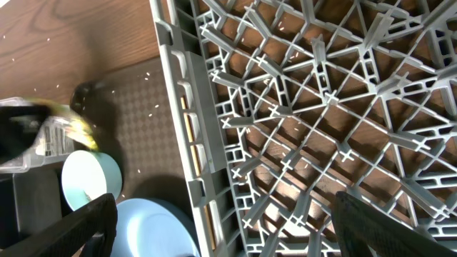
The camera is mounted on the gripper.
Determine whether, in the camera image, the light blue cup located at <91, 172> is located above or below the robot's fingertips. above
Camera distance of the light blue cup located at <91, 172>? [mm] around 442 mm
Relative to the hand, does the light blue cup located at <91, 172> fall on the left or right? left
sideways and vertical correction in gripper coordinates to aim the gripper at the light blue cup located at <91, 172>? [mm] 262 mm left, then 191 mm down
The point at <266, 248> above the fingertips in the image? no
